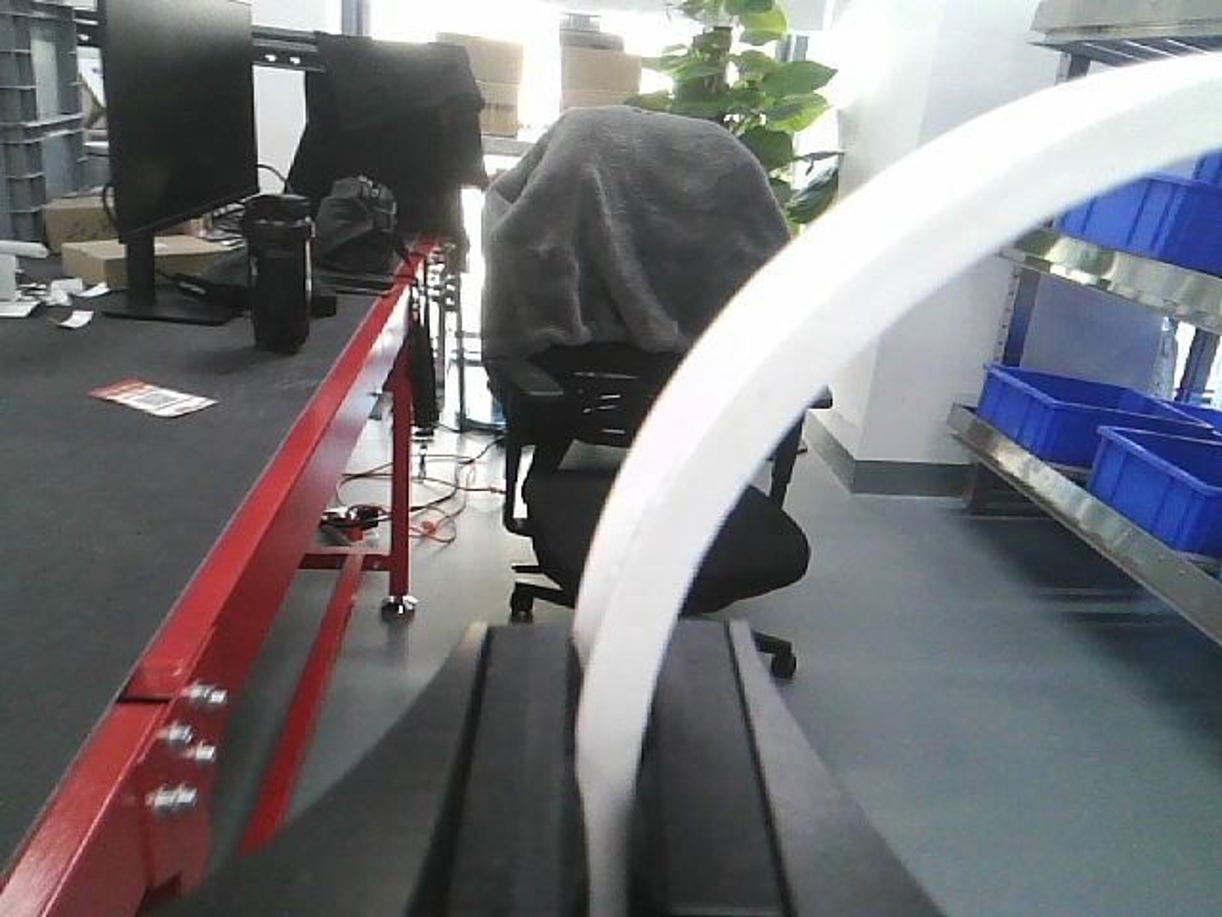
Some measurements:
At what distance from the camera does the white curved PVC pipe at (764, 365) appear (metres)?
0.08 metres.
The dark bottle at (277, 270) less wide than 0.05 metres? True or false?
False.
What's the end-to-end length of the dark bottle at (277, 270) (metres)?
0.21 metres.
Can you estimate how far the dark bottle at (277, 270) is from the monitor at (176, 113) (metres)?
0.27 metres.
